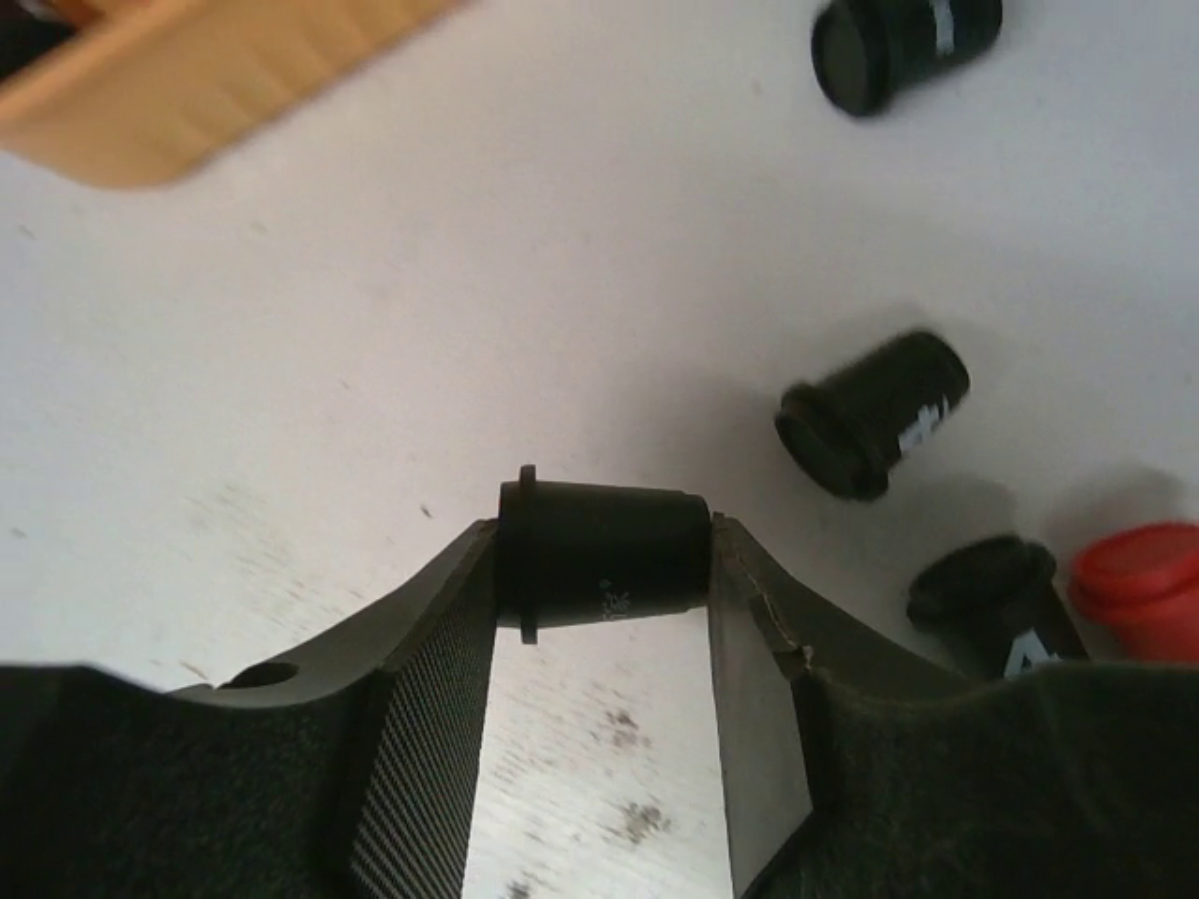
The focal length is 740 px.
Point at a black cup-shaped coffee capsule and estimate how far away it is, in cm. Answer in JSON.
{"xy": [875, 47], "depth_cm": 19.1}
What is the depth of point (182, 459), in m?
0.244
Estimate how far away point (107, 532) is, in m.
0.245
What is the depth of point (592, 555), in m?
0.141
